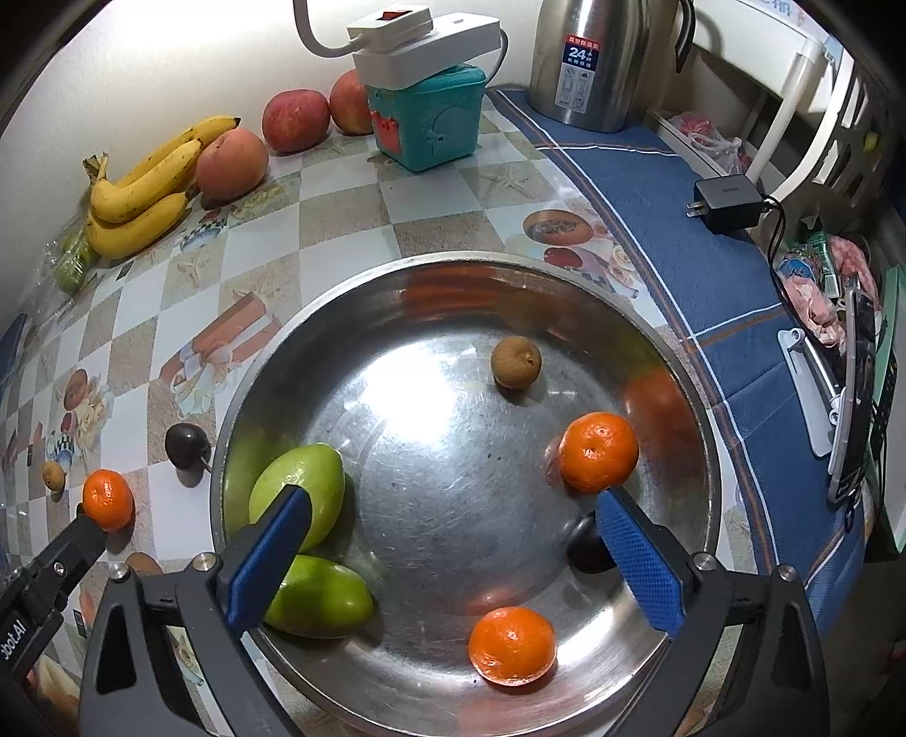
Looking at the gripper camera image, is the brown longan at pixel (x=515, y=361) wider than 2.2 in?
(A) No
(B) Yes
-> (A) No
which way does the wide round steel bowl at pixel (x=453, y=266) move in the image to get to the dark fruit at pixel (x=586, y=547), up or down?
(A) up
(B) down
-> (B) down
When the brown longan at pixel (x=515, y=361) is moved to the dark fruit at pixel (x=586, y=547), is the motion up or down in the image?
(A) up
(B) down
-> (B) down
